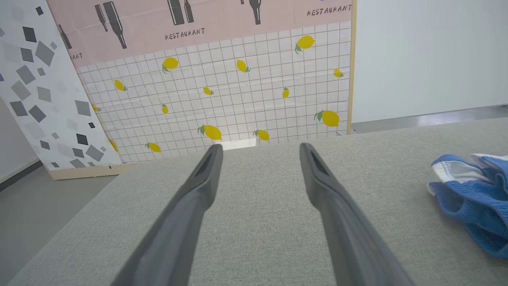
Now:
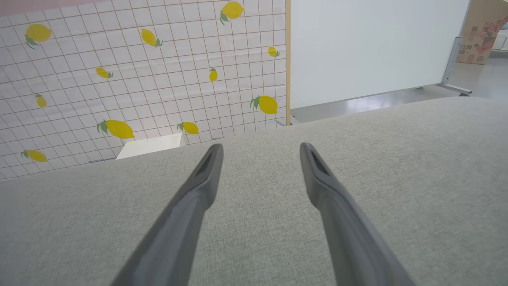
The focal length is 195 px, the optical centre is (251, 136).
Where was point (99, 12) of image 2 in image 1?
[210, 49]
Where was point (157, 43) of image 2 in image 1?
[246, 70]
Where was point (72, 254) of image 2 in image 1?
[234, 186]
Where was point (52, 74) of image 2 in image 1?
[174, 91]
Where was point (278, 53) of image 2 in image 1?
[342, 74]
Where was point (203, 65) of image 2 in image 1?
[278, 85]
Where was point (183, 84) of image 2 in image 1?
[262, 99]
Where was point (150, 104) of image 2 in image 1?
[236, 114]
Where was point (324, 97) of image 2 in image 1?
[387, 113]
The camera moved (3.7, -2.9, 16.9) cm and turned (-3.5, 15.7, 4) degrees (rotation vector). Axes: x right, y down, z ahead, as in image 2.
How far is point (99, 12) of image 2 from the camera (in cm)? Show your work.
Same point in image 1: (210, 49)
Lens distortion: too large to triangulate
Depth ≈ 56.8 cm
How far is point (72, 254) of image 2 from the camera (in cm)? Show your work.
Same point in image 1: (234, 186)
Lens distortion: too large to triangulate
Depth ≈ 15.8 cm
